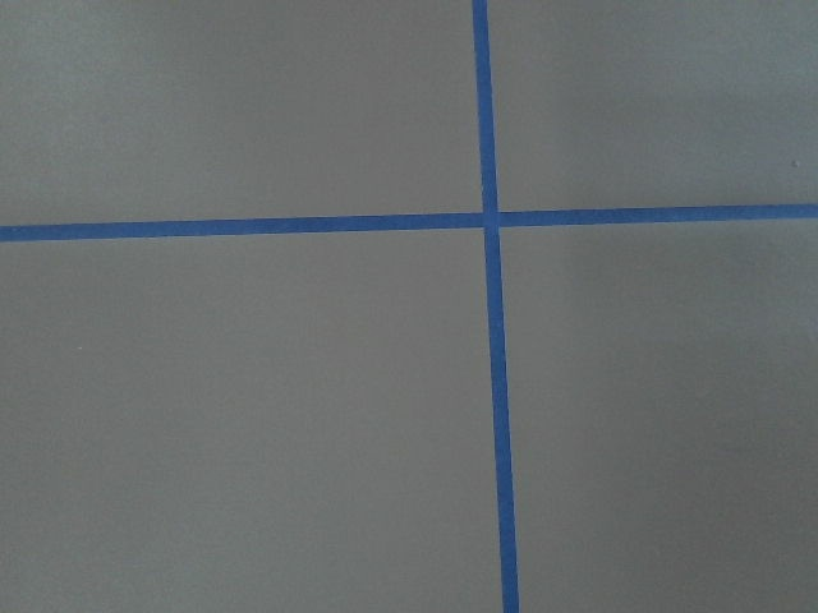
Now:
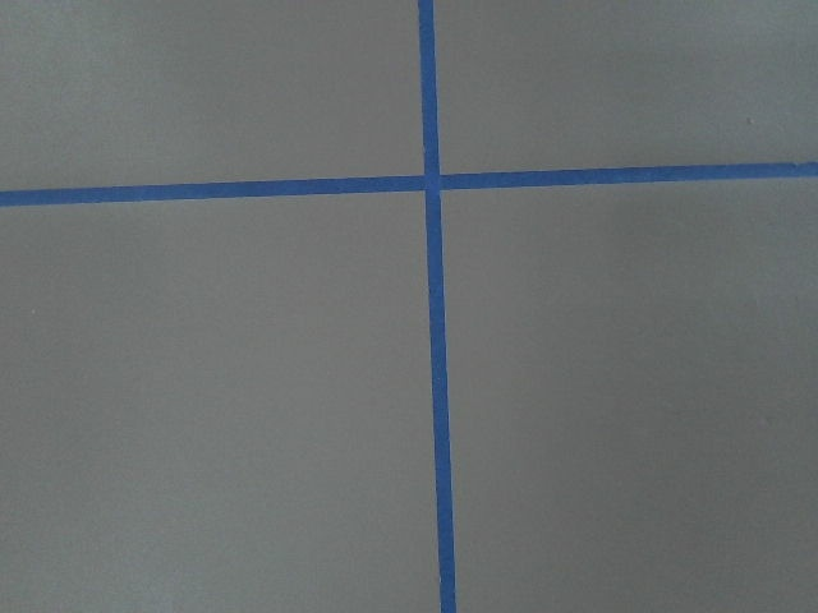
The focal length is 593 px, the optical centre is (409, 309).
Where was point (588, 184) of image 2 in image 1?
[644, 222]
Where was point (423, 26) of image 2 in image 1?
[480, 69]
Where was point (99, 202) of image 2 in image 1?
[153, 236]
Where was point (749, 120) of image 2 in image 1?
[795, 163]
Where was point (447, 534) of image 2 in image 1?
[511, 580]
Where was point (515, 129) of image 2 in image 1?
[572, 169]
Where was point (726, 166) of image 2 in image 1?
[775, 206]
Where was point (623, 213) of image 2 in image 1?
[678, 251]
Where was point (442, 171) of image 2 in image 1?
[501, 209]
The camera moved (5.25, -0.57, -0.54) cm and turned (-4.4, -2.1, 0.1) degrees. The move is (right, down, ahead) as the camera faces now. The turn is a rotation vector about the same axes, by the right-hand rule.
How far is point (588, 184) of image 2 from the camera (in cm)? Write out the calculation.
In image 1: (644, 222)
Lens distortion: small
With the camera's turn undone = (644, 222) rotated by (4.4, 2.1, -0.1) degrees = (673, 173)
Disparity in x = 673 - 588 = 85 px
Pixels from centre = 673 - 409 = 264 px
Depth = (focal length · move right - pixels from centre · move ahead) / disparity = (593 · 5.25 - 264 · (-0.54)) / 85 = (3113.25 - (-142.56)) / 85 = 3255.81 / 85 = 38.3 cm
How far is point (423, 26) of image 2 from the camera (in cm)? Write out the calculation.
In image 1: (480, 69)
Lens distortion: small
With the camera's turn undone = (480, 69) rotated by (4.4, 2.1, -0.1) degrees = (505, 13)
Disparity in x = 505 - 423 = 82 px
Pixels from centre = 505 - 409 = 96 px
Depth = (focal length · move right - pixels from centre · move ahead) / disparity = (593 · 5.25 - 96 · (-0.54)) / 82 = (3113.25 - (-51.84)) / 82 = 3165.09 / 82 = 38.6 cm
